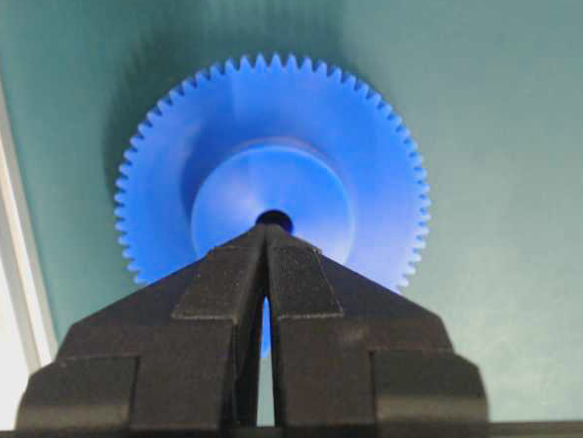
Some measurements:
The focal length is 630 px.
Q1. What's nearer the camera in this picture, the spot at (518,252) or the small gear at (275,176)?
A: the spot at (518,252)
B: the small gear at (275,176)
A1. B

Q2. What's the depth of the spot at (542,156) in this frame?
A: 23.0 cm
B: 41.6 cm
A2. A

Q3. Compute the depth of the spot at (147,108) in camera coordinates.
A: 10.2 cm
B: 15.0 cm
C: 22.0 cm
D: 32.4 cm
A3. C

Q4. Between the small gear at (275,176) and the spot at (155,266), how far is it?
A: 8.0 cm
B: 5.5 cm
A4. B

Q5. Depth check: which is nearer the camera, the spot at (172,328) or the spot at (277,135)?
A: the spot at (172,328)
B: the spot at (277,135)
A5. A

